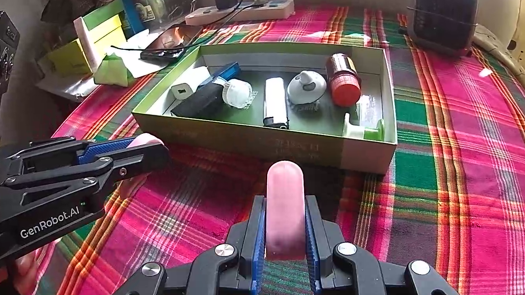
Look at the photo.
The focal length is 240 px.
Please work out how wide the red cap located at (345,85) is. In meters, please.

0.028

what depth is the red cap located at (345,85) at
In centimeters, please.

20.8

